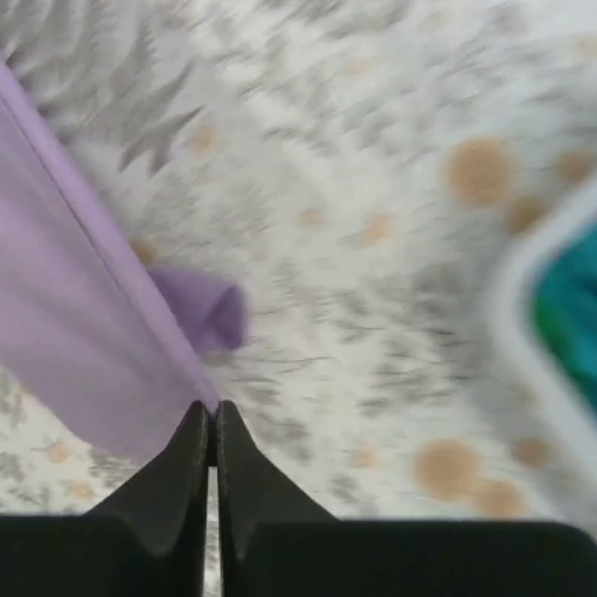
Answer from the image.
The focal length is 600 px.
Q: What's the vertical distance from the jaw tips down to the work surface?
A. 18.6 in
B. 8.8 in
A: B
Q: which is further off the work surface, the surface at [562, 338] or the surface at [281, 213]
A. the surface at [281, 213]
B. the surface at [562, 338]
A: B
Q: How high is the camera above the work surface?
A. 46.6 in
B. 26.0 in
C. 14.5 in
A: C
